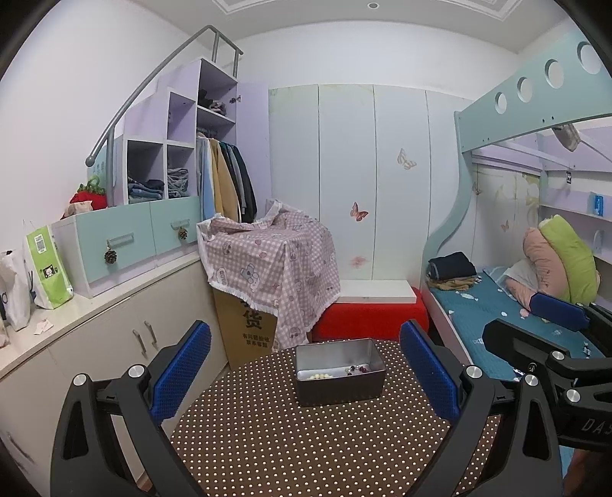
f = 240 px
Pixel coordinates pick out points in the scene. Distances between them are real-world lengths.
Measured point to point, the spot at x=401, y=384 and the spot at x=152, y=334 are 0.854 meters apart.
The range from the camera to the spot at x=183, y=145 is 1.011 meters.
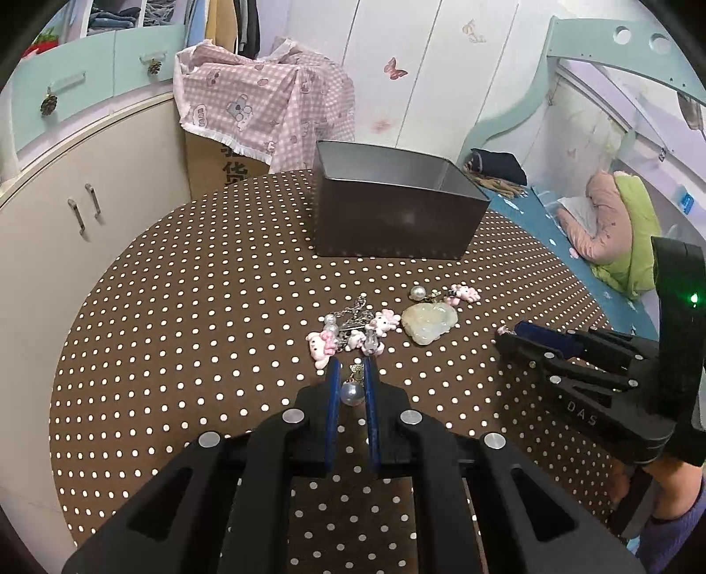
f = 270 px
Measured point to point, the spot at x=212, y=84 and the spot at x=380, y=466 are 0.989 meters apart.
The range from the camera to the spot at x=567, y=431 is 0.141 meters.
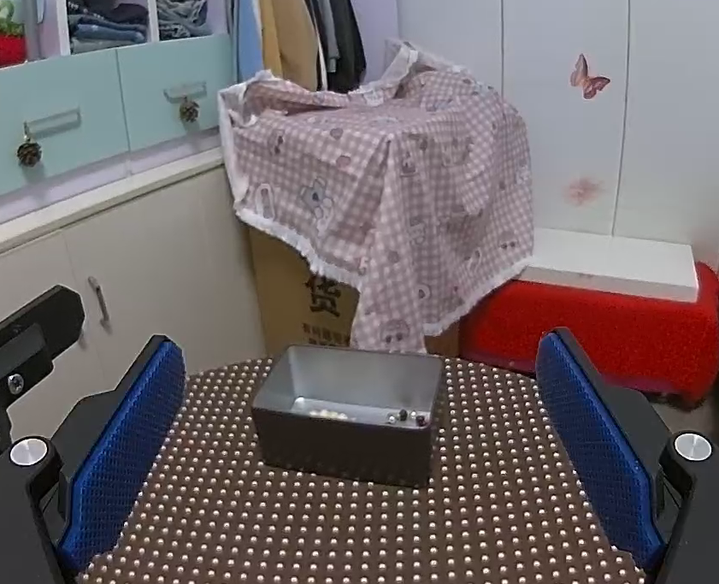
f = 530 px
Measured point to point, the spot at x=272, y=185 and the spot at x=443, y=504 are 0.926 meters apart.
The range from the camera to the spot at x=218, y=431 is 0.475 meters.
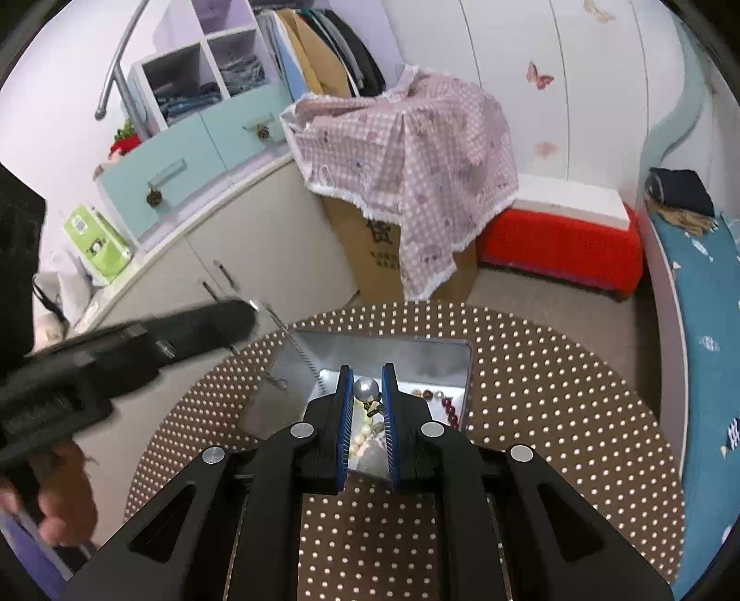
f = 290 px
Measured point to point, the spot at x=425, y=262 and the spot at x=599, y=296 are 0.927 meters apart.
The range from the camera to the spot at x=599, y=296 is 0.972 meters.
